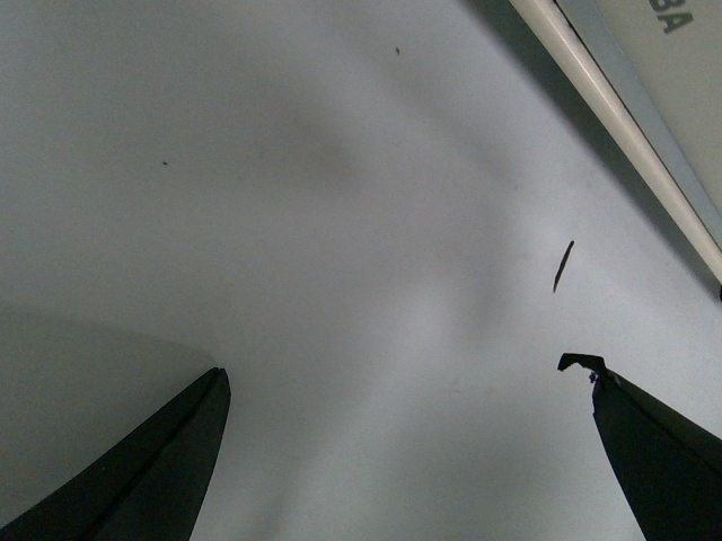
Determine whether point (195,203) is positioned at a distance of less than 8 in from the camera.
Yes.
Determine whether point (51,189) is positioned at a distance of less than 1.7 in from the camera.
No.
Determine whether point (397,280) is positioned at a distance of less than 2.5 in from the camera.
No.
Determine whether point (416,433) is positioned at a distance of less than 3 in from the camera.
No.
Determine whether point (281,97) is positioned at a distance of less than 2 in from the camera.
No.
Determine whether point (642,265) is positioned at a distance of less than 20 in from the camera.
Yes.
